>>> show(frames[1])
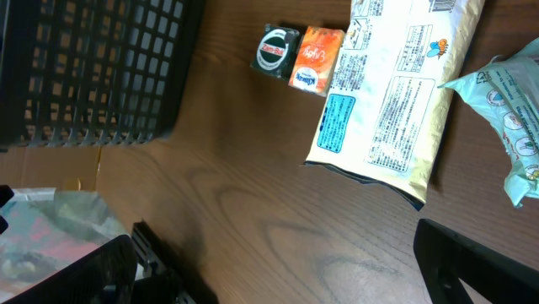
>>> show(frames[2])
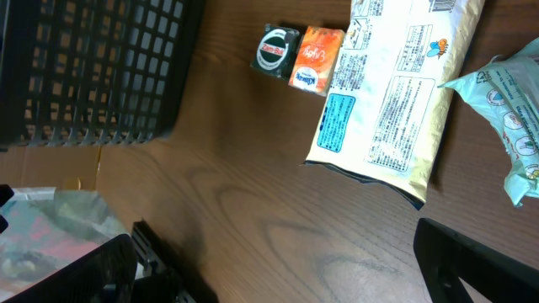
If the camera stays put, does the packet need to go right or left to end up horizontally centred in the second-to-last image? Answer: left
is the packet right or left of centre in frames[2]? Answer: right
